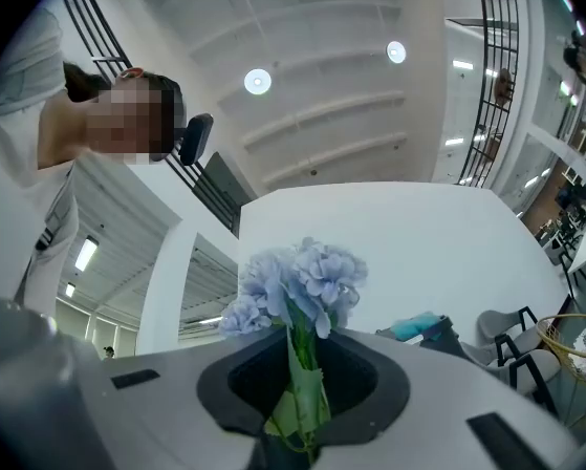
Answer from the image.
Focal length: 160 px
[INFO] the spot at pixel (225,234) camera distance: 210.5 centimetres
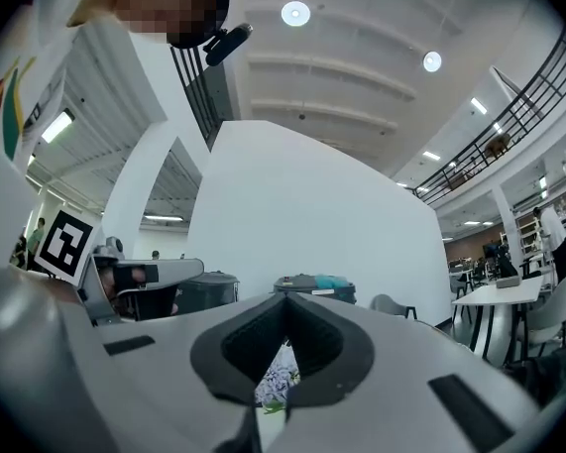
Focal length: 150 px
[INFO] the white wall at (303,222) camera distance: 177.0 centimetres
